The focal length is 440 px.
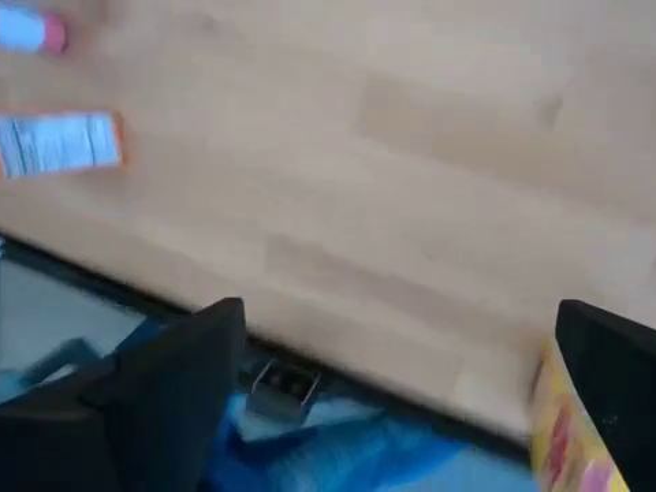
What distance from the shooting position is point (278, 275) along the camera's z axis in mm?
371

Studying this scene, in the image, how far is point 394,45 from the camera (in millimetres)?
295

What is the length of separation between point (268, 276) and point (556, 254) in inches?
8.79

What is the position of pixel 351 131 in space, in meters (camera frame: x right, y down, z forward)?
(0.018, -0.082, 0.320)

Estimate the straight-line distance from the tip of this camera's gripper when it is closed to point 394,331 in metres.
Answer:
0.253

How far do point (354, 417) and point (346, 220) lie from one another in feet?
0.579

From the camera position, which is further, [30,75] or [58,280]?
[58,280]

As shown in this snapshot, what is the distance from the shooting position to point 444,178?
308 mm

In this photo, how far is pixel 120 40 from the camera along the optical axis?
355mm

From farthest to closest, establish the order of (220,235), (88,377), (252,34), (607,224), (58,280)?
(58,280), (220,235), (252,34), (607,224), (88,377)

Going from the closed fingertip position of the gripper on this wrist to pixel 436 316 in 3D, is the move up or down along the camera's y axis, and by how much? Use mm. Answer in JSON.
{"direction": "down", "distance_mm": 36}

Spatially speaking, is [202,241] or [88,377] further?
[202,241]

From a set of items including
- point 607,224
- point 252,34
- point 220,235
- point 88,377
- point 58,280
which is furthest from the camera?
point 58,280

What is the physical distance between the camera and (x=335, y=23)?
0.994 ft

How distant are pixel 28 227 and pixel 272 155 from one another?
0.868 ft

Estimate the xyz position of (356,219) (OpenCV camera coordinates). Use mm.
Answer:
(22, -20, 337)

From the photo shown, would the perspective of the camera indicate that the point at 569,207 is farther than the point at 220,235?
No

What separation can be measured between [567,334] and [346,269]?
25.6 cm

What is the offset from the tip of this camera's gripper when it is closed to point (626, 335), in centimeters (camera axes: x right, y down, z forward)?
(3.7, -0.1, -2.9)

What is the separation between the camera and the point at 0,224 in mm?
451

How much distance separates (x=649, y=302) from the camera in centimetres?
28.8

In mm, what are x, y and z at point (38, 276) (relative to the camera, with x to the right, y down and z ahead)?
(-277, 30, 449)

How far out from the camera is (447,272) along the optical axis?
326 millimetres

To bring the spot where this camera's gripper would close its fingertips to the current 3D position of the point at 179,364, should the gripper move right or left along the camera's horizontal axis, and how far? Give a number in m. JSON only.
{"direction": "left", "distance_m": 0.045}

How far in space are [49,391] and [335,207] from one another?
28.1cm

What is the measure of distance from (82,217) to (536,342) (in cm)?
40.0

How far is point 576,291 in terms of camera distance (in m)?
0.301
